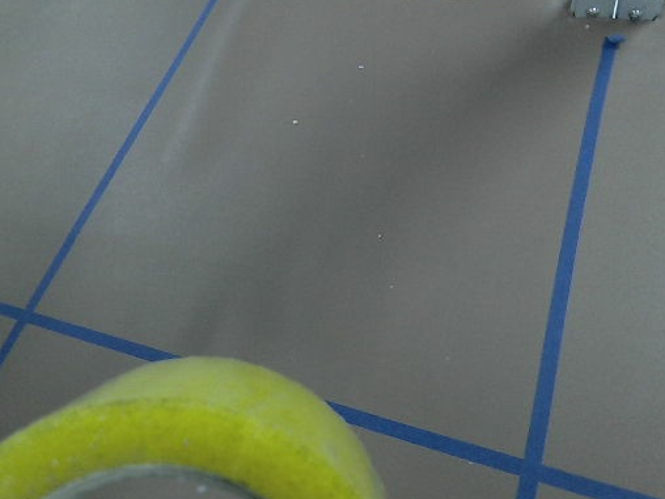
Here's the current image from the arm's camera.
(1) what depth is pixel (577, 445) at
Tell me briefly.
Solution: It's roughly 351 mm from the lens.
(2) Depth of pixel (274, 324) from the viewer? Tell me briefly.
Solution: Depth: 436 mm.
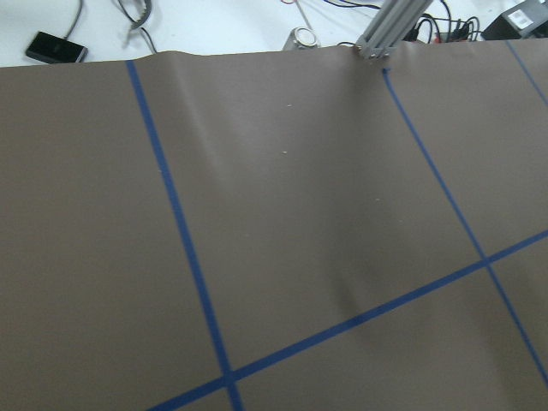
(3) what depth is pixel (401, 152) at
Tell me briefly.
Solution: It's roughly 606 mm from the lens.
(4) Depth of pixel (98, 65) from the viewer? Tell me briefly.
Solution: Depth: 485 mm.
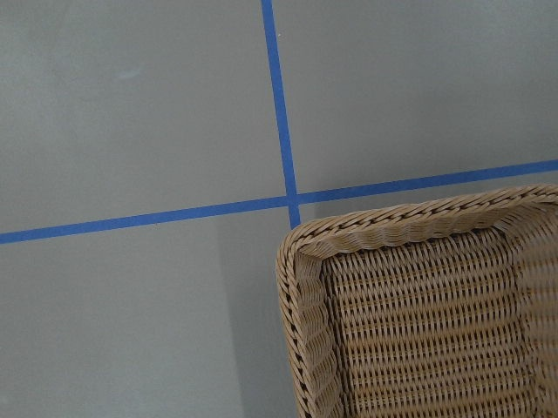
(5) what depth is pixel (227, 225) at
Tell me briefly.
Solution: It's roughly 391 mm from the lens.
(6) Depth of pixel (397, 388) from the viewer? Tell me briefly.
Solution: Depth: 364 mm.
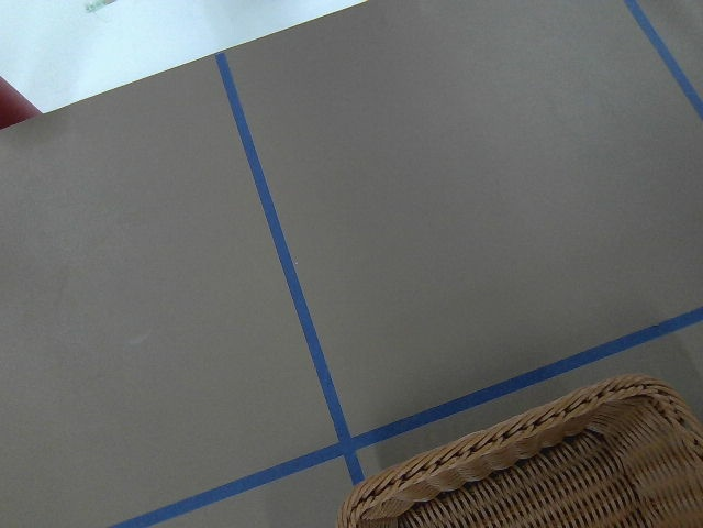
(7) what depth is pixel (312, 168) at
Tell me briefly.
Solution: It's roughly 498 mm from the lens.
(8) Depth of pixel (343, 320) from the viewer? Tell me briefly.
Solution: Depth: 449 mm.
